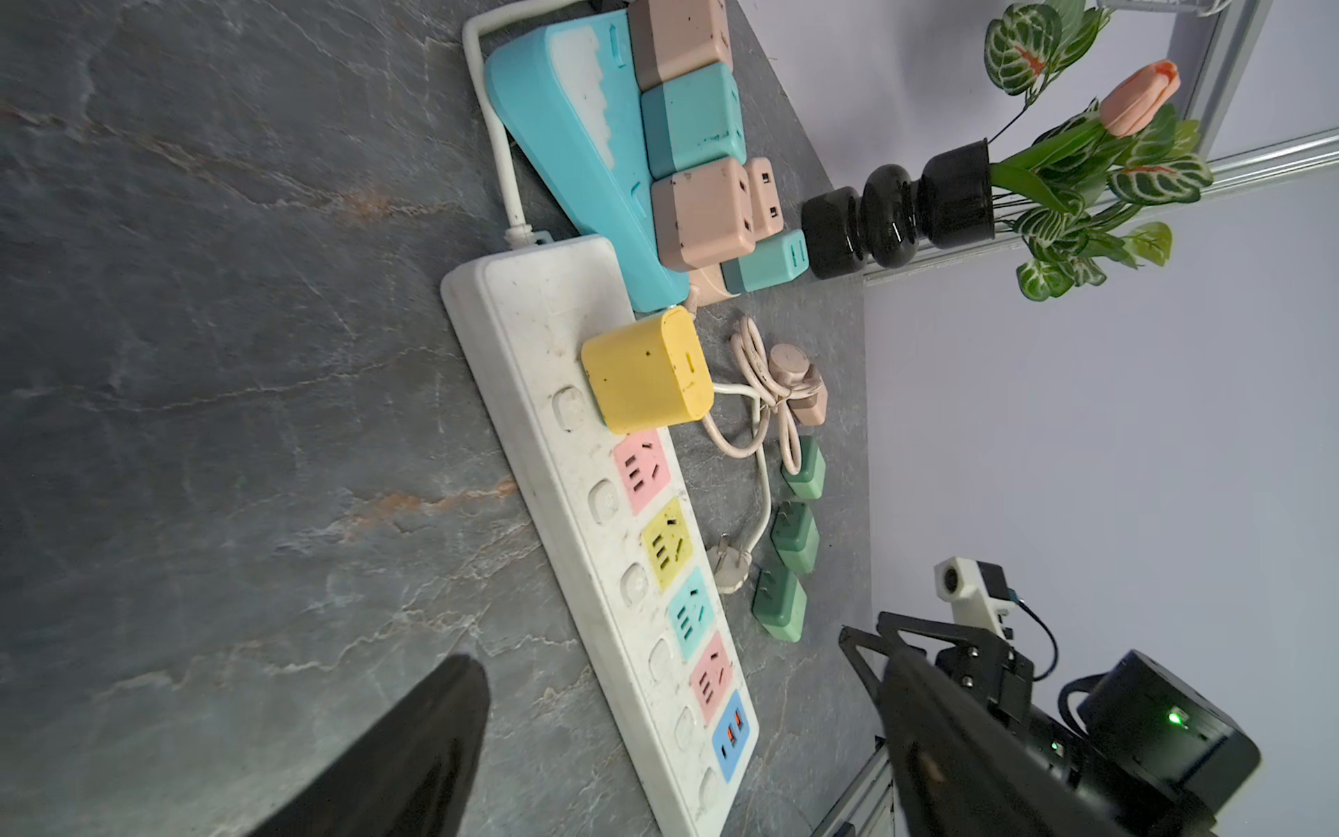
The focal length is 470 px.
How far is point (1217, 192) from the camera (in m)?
0.598
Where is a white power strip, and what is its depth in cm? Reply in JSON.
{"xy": [529, 312], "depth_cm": 18.0}
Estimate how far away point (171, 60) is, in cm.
12.7
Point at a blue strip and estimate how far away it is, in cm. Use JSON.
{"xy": [578, 137], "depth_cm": 19.2}
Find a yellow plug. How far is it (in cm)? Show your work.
Pixel: (644, 376)
Endpoints: (595, 398), (703, 357)
Size in pixels = sqrt((703 - 595)**2 + (398 - 357)**2) = 116 px
True size ~ 4.8 cm
Distance from the camera = focal length * true size / size in pixels = 470 * 4.8 / 116 = 19.4 cm
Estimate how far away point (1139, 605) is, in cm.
56.5
